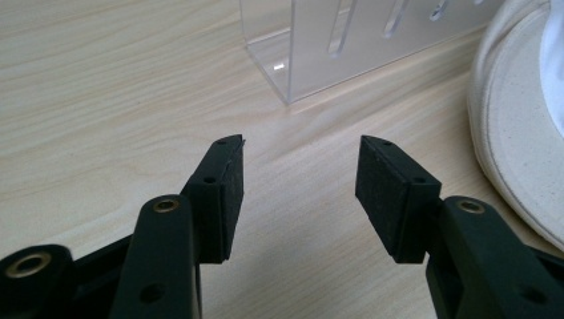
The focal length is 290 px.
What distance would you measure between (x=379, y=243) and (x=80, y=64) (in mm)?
220

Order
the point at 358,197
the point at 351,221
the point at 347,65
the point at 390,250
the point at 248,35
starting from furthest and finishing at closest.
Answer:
the point at 248,35 → the point at 347,65 → the point at 351,221 → the point at 358,197 → the point at 390,250

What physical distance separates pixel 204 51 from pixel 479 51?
6.69 inches

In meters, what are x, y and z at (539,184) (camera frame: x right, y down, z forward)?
(0.126, 0.012, 0.140)

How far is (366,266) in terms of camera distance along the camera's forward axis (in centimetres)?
13.4

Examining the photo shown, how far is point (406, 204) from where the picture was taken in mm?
78

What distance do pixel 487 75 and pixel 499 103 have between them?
16mm

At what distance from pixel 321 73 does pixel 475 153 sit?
0.10m

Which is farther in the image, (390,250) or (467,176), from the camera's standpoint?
(467,176)

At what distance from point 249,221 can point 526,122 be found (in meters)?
0.15

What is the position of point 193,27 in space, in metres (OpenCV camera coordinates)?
(-0.067, -0.100, 0.217)

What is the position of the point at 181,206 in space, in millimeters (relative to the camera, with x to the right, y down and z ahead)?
(-25, 12, 72)

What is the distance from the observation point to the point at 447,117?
7.04 inches

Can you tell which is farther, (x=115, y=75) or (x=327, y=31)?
(x=115, y=75)

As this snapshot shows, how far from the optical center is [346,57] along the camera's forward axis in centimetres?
17.0

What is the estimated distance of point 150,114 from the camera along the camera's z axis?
175 mm

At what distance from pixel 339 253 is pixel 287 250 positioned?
0.03m

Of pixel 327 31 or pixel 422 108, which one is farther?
pixel 422 108

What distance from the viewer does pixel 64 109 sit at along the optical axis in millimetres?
175

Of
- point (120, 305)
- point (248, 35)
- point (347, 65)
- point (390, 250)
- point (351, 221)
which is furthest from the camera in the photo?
point (248, 35)

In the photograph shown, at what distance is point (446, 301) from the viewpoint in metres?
0.07

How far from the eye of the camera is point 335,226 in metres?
0.14

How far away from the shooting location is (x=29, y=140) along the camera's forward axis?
6.42 inches
